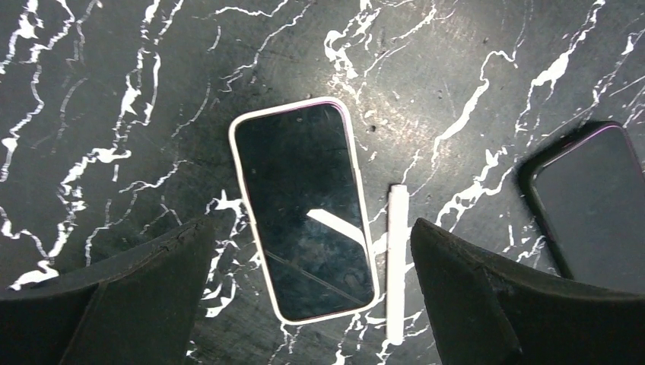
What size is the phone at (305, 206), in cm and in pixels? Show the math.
True span ≈ 15.2 cm
Edge pixels: (284, 105), (329, 318)
Apparent span = √((329 − 284)² + (318 − 105)²) = 218 px
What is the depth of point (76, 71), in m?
0.196
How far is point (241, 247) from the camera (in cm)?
23.0
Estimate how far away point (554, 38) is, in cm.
21.3
